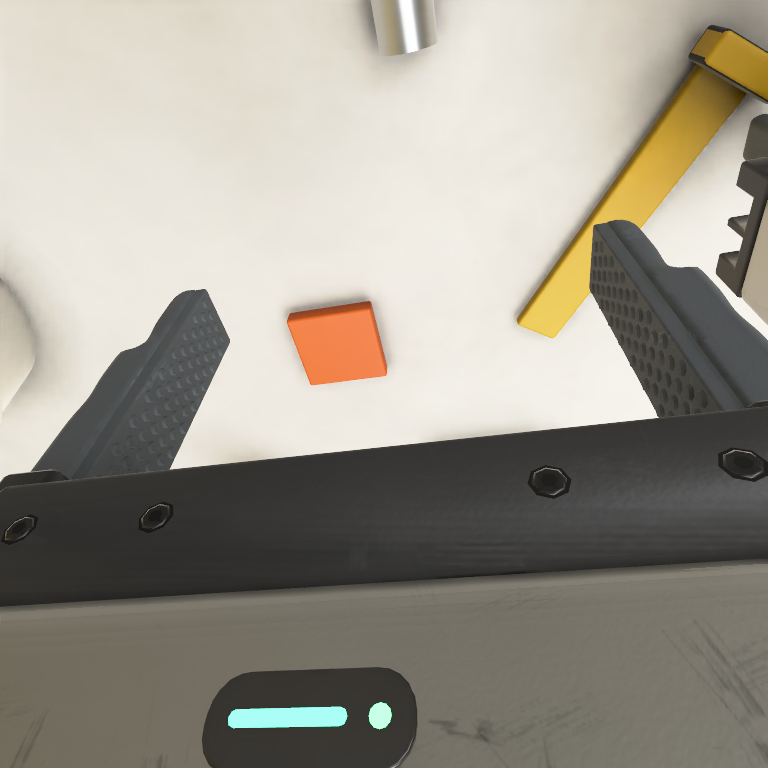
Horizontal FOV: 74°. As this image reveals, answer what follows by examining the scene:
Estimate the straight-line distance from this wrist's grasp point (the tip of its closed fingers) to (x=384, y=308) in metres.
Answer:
0.205

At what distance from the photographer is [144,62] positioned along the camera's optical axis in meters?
0.264

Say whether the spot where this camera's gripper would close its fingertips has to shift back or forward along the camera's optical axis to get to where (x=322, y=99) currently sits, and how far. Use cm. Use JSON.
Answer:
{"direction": "forward", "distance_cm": 12.1}

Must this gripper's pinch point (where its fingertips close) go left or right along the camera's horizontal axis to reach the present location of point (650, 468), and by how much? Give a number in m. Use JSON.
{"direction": "right", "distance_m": 0.027}

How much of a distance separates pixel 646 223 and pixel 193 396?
288 mm

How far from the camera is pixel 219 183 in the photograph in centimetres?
30.2

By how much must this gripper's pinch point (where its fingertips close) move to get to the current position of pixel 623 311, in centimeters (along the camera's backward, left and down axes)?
(3.3, -5.2, 1.2)

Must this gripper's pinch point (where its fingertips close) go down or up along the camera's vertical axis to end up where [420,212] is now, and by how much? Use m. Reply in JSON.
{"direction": "up", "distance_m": 0.076}

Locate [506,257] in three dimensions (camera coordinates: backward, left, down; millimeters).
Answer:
(-325, -79, -81)

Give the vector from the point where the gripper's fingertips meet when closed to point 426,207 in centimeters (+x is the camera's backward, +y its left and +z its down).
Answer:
(-15.6, -2.3, -7.8)

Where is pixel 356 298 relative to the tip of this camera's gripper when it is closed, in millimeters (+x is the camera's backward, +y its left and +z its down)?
(-199, 22, -31)

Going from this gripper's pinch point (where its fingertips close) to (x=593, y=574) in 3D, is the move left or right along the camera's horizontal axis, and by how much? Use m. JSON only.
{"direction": "right", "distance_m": 0.018}

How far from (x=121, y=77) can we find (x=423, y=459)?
303mm

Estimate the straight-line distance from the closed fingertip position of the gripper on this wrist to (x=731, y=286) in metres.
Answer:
0.144

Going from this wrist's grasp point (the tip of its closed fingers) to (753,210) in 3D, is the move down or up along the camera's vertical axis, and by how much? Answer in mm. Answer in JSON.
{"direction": "up", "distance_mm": 33}

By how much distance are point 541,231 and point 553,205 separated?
1.7 cm

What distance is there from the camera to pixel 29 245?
334 mm

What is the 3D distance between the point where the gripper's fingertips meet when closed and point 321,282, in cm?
20.2

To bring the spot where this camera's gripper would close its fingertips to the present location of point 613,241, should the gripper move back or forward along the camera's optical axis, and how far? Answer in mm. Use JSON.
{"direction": "back", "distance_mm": 24}

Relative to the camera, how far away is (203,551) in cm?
6.1
